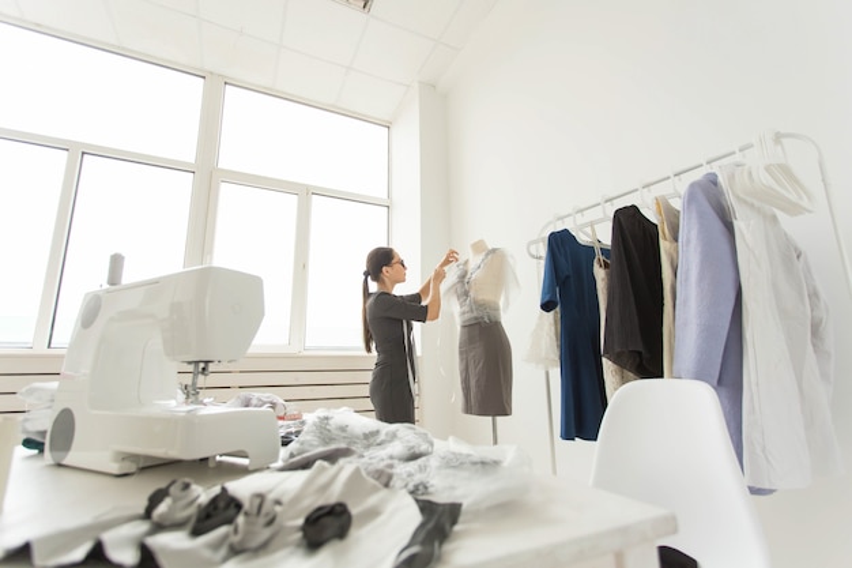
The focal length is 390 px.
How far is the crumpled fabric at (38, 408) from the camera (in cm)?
83.0
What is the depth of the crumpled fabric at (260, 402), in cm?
125.6
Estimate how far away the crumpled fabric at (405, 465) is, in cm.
52.4
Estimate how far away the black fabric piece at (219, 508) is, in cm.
39.0
